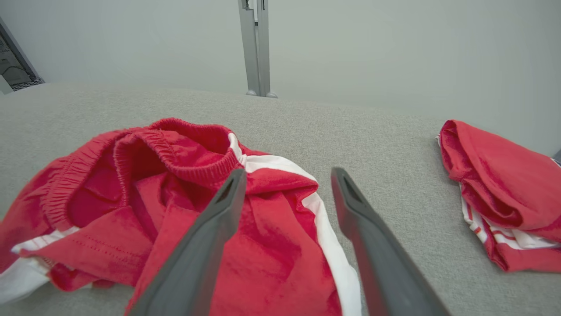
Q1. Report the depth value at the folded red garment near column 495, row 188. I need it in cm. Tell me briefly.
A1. Looks like 19.5 centimetres.

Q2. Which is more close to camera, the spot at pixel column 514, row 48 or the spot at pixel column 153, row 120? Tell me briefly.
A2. The spot at pixel column 153, row 120 is the nearer one.

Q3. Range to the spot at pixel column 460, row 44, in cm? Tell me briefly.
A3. I'd estimate 51.1 centimetres.

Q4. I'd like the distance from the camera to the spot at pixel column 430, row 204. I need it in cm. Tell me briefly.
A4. Its depth is about 22.1 centimetres.

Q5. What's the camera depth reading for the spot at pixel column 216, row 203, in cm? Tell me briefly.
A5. About 8.5 centimetres.

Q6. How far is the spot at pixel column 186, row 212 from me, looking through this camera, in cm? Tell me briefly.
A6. Approximately 15.8 centimetres.

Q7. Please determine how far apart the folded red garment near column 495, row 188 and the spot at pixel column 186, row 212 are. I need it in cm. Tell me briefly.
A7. Straight line: 27.1 centimetres.

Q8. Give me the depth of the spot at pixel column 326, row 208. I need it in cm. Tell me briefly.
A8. Close to 21.5 centimetres.

